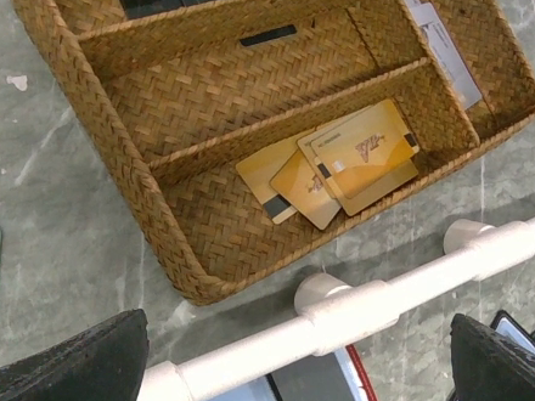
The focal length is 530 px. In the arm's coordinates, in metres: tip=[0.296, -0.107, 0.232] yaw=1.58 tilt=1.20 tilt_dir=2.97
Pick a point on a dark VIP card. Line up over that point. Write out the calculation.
Dark VIP card: pixel (310, 387)
Going straight down, the gripper lands at: (183, 364)
Offset right in the image ≈ 0.099 m
Offset up in the image ≈ -0.007 m
Image right, in the arm's axes = (cos(yaw), sin(yaw)) = (cos(1.58), sin(1.58)) = (-0.009, 1.000)
Image up, in the arm's axes = (-sin(yaw), cos(yaw)) = (-1.000, -0.009)
Move = offset right * image right + offset up * image up = 0.099 * (-0.009, 1.000) + (-0.007) * (-1.000, -0.009) = (0.006, 0.099) m
Target = tip + move = (0.296, -0.107) + (0.006, 0.099) = (0.302, -0.008) m
Distance to move = sqrt(0.006^2 + 0.099^2) = 0.099 m
Lined up before the move (within 0.02 m)? 0.099 >= 0.02, so no
